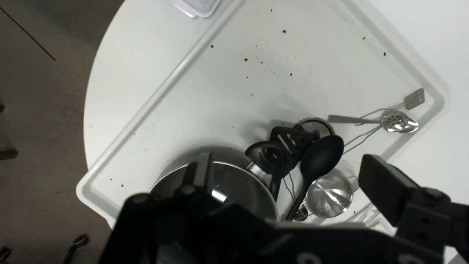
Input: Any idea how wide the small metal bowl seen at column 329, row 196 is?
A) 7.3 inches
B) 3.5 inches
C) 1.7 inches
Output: B) 3.5 inches
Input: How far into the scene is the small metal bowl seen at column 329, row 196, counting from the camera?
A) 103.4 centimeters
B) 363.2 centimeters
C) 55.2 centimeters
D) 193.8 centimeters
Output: C) 55.2 centimeters
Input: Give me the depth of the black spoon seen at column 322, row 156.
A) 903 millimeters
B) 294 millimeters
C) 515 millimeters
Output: C) 515 millimeters
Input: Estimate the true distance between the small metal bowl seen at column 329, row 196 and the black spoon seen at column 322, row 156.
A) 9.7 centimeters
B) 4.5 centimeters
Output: A) 9.7 centimeters
